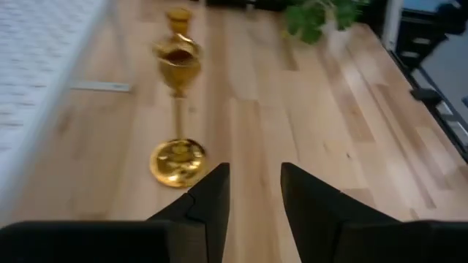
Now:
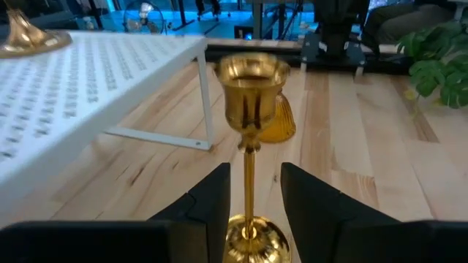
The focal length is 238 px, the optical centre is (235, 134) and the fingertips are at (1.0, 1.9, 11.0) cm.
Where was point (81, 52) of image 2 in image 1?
out of view
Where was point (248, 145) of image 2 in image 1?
[181, 97]
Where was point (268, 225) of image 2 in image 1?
[190, 142]
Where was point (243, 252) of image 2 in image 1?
[177, 161]
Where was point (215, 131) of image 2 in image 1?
[134, 74]
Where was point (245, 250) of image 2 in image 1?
[178, 160]
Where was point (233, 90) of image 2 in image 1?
[166, 66]
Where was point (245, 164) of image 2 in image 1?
[175, 106]
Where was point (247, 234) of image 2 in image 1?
[179, 150]
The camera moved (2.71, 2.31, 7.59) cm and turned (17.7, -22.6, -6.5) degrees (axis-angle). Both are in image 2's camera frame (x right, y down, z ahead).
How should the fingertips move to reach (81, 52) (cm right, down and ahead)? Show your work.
Match in image 1: out of view, so can't triangulate
Estimated depth ≈ 21.7 cm
Right of the camera ≈ -14.2 cm
Down from the camera ≈ -7.6 cm
Offset = (right, down, depth) - fingertips = (-14.2, -7.6, 21.7) - (1.0, 1.9, 11.0) = (-15.2, -9.5, 10.7) cm
Between the fingers? no
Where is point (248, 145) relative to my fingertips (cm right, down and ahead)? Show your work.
Match in image 1: (181, 97)
Lens distortion: small
Corrected for the turn = (181, 97) rotated by (-17.7, 22.6, 6.5) degrees = (277, 172)
Disparity in x = 277 - 248 = 29 px
Pixels from centre = 277 - 235 = 42 px
Depth = (focal length * move right - pixels from centre * move ahead) / disparity = (238 * 2.71 - 42 * 7.59) / 29 = (644.98 - 318.78) / 29 = 326.2 / 29 = 11.2 cm
Right of the camera = (x - centre x) * depth / focal length = (248 - 235) * 11.2 / 238 = 0.6 cm
Down from the camera = (y - centre y) * depth / focal length = (145 - 134) * 11.2 / 238 = 0.5 cm
Offset = (right, down, depth) - fingertips = (0.6, 0.5, 11.2) - (1.0, 1.9, 11.0) = (-0.4, -1.4, 0.2) cm
Between the fingers? maybe
